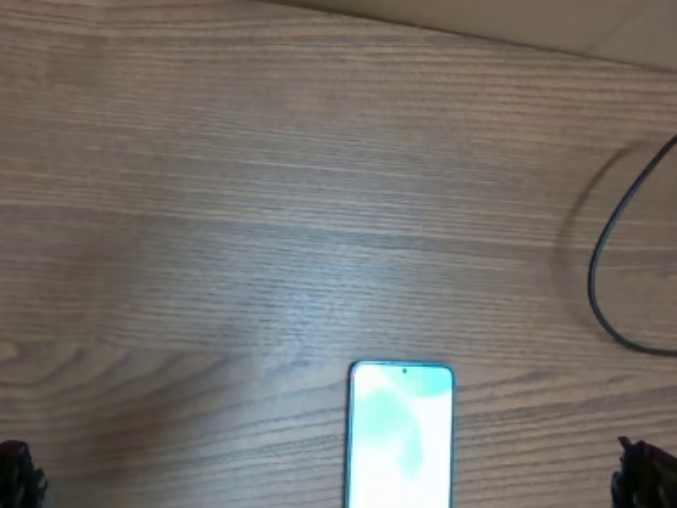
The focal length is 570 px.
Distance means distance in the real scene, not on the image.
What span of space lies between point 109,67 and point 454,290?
0.947ft

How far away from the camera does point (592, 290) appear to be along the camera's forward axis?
1.437 feet

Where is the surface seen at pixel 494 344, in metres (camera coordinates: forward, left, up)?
(0.423, -0.115, -0.067)

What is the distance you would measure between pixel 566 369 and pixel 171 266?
0.301 metres

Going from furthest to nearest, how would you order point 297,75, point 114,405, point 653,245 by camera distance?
point 653,245 → point 297,75 → point 114,405

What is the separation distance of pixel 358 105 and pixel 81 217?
0.210 m

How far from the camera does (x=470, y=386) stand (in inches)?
16.30

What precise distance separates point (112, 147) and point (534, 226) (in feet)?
1.030

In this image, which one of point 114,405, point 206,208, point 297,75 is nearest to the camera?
point 114,405

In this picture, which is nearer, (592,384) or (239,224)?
(239,224)

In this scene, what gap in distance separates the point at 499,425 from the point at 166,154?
1.001 ft

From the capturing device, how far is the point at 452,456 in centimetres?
39.8

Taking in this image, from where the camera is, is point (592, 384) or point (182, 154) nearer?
point (182, 154)

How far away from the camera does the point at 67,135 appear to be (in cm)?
36.9

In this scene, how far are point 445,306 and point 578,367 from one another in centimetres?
11.7

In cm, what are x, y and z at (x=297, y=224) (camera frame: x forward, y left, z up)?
(39.9, 2.9, 2.1)

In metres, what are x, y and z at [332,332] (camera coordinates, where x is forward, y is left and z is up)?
(0.394, 0.005, -0.055)

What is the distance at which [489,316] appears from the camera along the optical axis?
0.425 meters

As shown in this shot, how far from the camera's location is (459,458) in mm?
404

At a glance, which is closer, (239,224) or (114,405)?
(114,405)

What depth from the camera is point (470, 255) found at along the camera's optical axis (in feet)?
1.403

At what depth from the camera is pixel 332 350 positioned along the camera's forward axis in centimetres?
39.2

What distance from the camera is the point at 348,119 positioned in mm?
419
